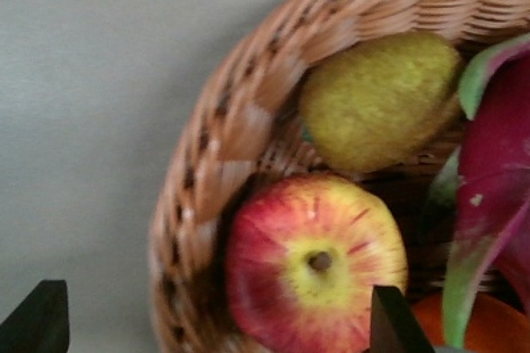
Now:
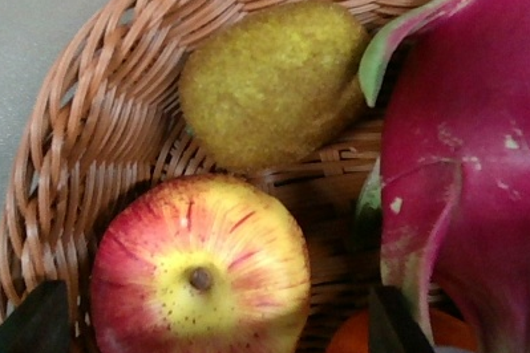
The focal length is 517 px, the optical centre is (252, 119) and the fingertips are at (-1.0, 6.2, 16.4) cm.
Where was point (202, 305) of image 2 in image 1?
[320, 282]
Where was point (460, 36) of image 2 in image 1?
out of view
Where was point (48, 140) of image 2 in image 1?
[204, 141]
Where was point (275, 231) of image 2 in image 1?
[385, 226]
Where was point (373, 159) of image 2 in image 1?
[442, 164]
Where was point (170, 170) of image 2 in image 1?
[275, 165]
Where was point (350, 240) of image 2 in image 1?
[419, 233]
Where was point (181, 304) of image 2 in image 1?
[304, 280]
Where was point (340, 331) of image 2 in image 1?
[415, 307]
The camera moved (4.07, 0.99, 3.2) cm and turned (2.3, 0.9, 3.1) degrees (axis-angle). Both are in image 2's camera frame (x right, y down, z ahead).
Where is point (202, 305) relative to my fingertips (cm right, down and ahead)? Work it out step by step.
Match in image 1: (320, 282)
Lens distortion: small
Corrected for the turn = (320, 282) rotated by (-2.3, -0.9, -3.1) degrees = (322, 301)
Disparity in x = 322 − 202 = 120 px
Pixels from centre = 322 − 252 = 70 px
Depth = (focal length × move right − pixels from centre × move ahead) / disparity = (517 × 4.07 − 70 × 3.2) / 120 = (2104.19 − 224) / 120 = 1880.19 / 120 = 15.7 cm
Right of the camera = (x − centre x) × depth / focal length = (202 − 252) × 15.7 / 517 = -1.5 cm
Down from the camera = (y − centre y) × depth / focal length = (305 − 119) × 15.7 / 517 = 5.6 cm
From the fingertips = (right, down, depth) − fingertips = (-1.5, 5.6, 15.7) − (-1.0, 6.2, 16.4) = (-0.5, -0.6, -0.7) cm
Would closing now pinch that exact spot? yes
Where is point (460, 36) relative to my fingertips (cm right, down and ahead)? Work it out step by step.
Match in image 1: out of view, so can't triangulate
Depth ≈ 15.2 cm
Right of the camera = (x − centre x) × depth / focal length = (460 − 252) × 15.2 / 517 = 6.1 cm
Down from the camera = (y − centre y) × depth / focal length = (36 − 119) × 15.2 / 517 = -2.4 cm
From the fingertips = (right, down, depth) − fingertips = (6.1, -2.4, 15.2) − (-1.0, 6.2, 16.4) = (7.1, -8.6, -1.2) cm
Would closing now pinch that exact spot? no
